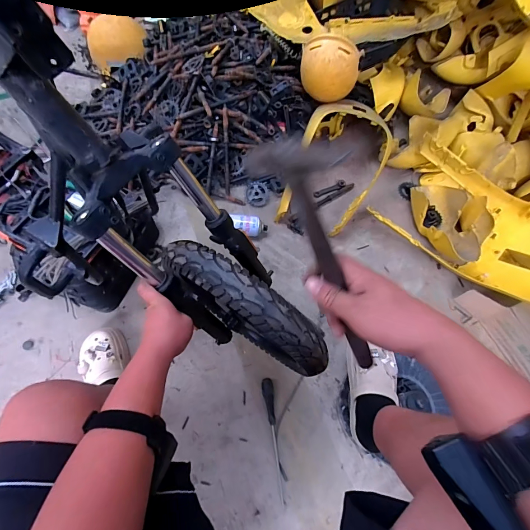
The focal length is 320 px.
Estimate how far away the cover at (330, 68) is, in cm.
108.9
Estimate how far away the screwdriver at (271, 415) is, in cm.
84.2
